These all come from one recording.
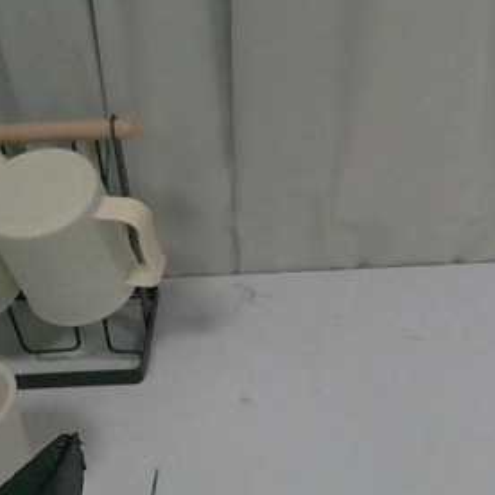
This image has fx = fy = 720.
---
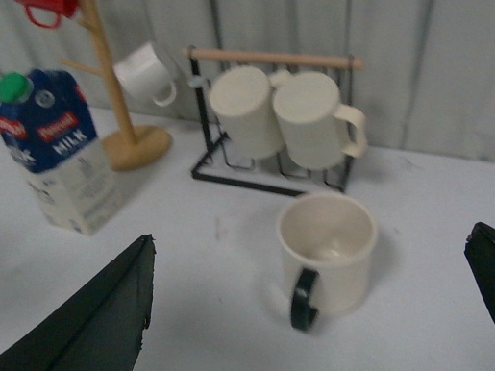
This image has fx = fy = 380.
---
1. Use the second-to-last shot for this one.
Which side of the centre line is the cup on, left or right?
left
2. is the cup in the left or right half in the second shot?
right
